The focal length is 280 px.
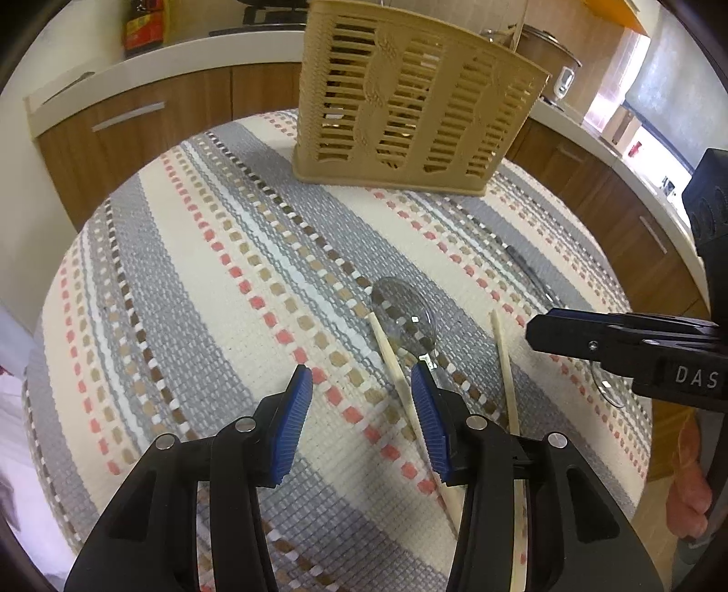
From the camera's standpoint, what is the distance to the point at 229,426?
7.2cm

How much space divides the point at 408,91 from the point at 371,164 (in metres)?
0.066

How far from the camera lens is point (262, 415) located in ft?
0.265

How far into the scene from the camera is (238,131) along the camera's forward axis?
0.771 ft

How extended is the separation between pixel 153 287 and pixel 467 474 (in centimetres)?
18.0

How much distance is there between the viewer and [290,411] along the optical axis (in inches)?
3.39

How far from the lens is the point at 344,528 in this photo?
0.093 meters

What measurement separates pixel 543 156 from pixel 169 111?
0.790 meters

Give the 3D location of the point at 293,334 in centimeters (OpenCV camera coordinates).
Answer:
(-3.6, 1.6, 13.9)

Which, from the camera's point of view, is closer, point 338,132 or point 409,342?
point 409,342

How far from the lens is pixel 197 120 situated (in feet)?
0.992

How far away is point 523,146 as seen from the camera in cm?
50.1

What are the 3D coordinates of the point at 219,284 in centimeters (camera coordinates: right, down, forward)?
(-8.2, -1.0, 14.4)

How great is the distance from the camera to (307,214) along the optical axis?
0.606ft

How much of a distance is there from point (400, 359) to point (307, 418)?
0.056m

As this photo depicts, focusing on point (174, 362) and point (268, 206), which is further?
point (268, 206)

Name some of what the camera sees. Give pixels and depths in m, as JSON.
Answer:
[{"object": "rack", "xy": [410, 105], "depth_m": 0.155}, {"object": "striped cloth", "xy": [191, 292], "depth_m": 0.138}]

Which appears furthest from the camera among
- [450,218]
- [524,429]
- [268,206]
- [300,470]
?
[450,218]
